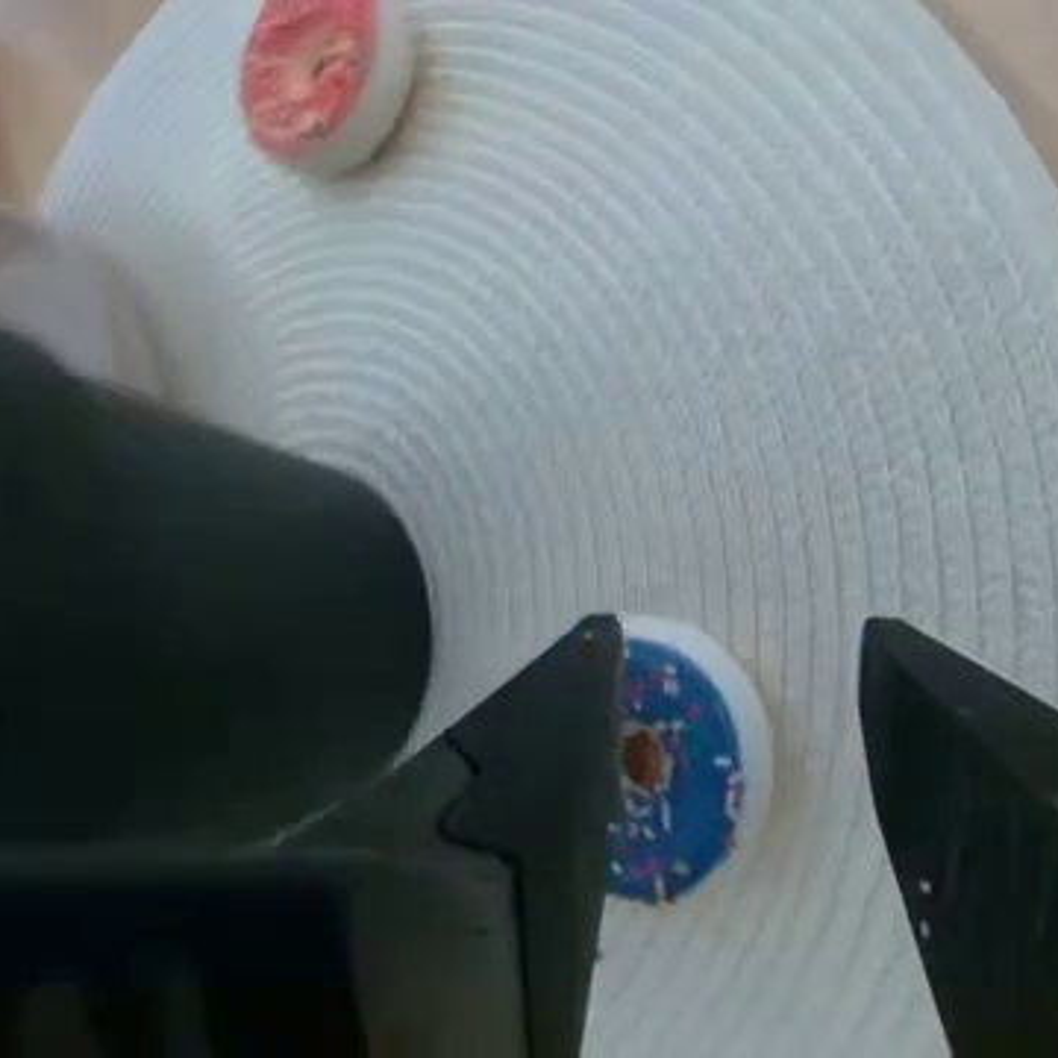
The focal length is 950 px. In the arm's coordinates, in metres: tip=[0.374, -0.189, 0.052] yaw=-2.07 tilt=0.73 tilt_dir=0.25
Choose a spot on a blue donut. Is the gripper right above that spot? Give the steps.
Blue donut: pixel (659, 771)
Where the gripper would land: (897, 683)
Gap right in the image ≈ -0.036 m
Gap up in the image ≈ -0.014 m
Image right, in the arm's axes = (cos(yaw), sin(yaw)) = (cos(-2.07), sin(-2.07)) = (-0.479, -0.878)
Image up, in the arm's axes = (-sin(yaw), cos(yaw)) = (0.878, -0.479)
Move = gap right × image right + gap up × image up = -0.036 × (-0.479, -0.878) + (-0.014) × (0.878, -0.479) = (0.005, 0.038) m
Goal = tip + move = (0.374, -0.189) + (0.005, 0.038) = (0.379, -0.151) m
Length of the move = √(0.005² + 0.038²) = 0.038 m
Lined up (within 0.02 m)? 0.038 ≥ 0.02, so no
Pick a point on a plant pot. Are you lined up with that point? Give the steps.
Plant pot: pixel (63, 589)
Where the gripper would land: (897, 683)
Gap right in the image ≈ -0.087 m
Gap up in the image ≈ 0.013 m
Image right, in the arm's axes = (cos(yaw), sin(yaw)) = (cos(-2.07), sin(-2.07)) = (-0.479, -0.878)
Image up, in the arm's axes = (-sin(yaw), cos(yaw)) = (0.878, -0.479)
Move = gap right × image right + gap up × image up = -0.087 × (-0.479, -0.878) + 0.013 × (0.878, -0.479) = (0.053, 0.070) m
Goal = tip + move = (0.374, -0.189) + (0.053, 0.070) = (0.427, -0.119) m
Length of the move = √(0.053² + 0.070²) = 0.088 m
Lined up (within 0.02 m)? 0.088 ≥ 0.02, so no
